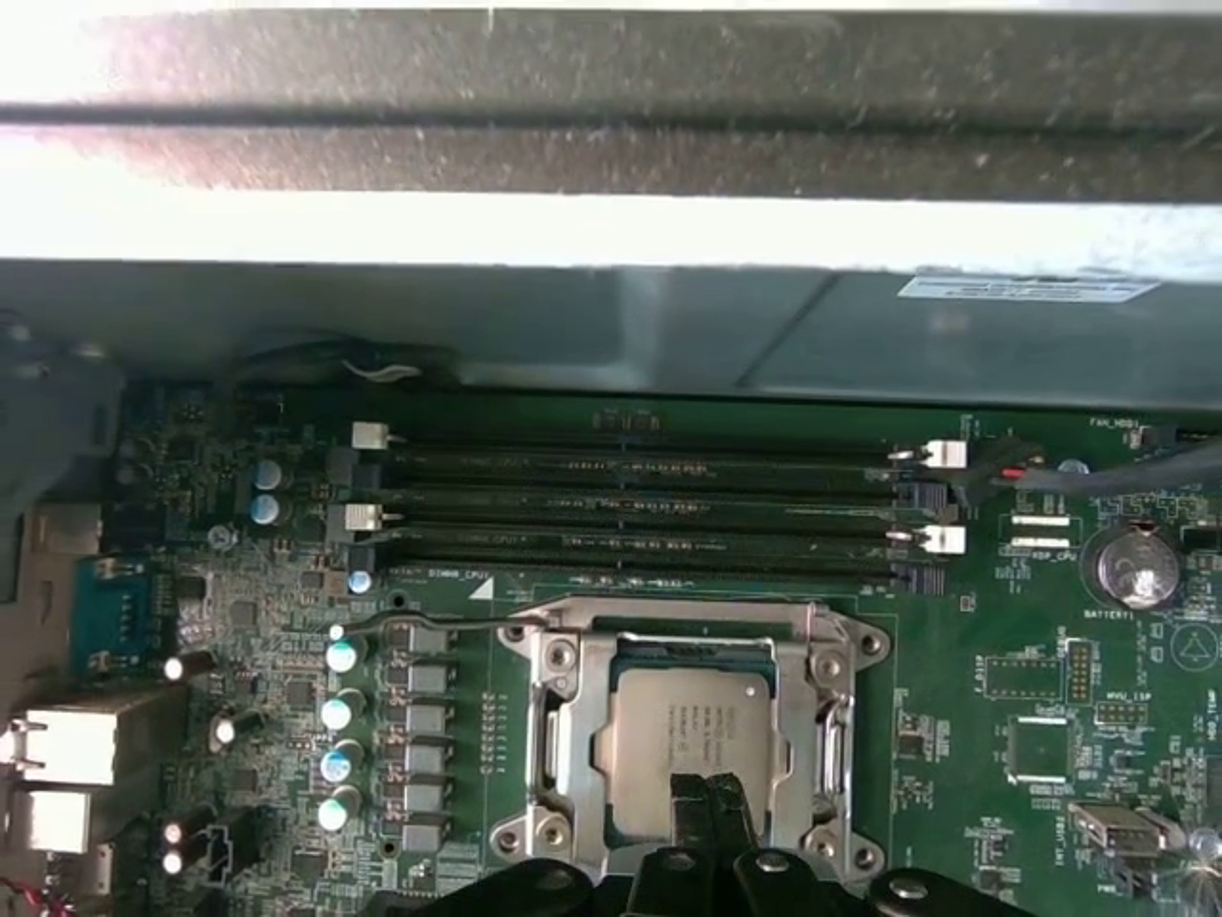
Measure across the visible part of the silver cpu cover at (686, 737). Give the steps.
Physical span ~ 8.3 cm
Opposite edges: (527, 733), (851, 742)
Span in pixels = sqrt((851 - 527)**2 + (742 - 733)**2) = 324 px
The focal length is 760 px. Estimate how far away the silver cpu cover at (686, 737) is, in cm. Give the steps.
Distance = focal length * physical span / span in pixels = 760 * 8.3 / 324 = 19.5 cm
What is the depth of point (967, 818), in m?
0.196
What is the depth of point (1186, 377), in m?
0.155
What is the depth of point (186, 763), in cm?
20.4
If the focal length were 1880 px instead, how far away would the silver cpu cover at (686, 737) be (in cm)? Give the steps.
Distance = focal length * physical span / span in pixels = 1880 * 8.3 / 324 = 48.2 cm
